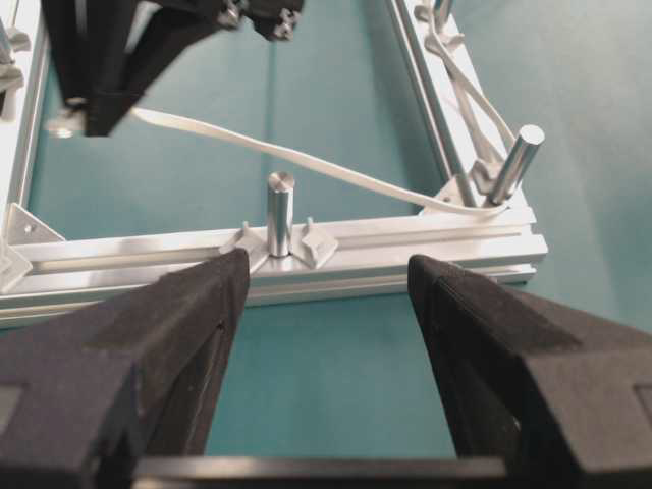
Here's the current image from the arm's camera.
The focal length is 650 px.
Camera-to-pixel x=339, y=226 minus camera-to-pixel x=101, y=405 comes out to 25 cm.
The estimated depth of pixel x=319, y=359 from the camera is 33 cm.
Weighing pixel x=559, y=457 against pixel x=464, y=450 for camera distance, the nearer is pixel x=559, y=457.
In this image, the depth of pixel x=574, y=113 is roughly 44 cm.
